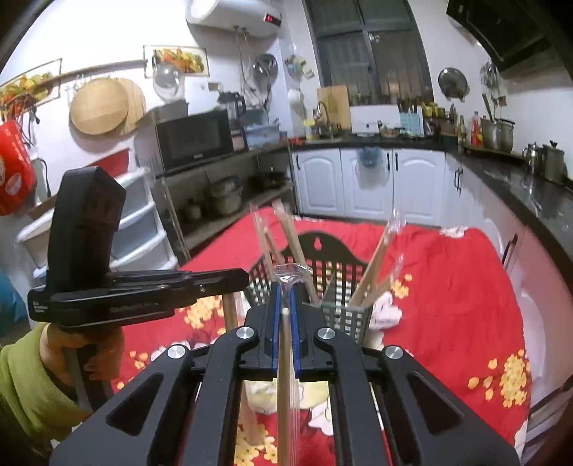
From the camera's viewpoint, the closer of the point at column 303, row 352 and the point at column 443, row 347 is the point at column 303, row 352.
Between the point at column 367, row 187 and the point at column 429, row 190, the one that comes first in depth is the point at column 429, row 190.
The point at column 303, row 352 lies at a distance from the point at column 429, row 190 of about 1696 mm.
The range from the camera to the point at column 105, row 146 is 849 mm.
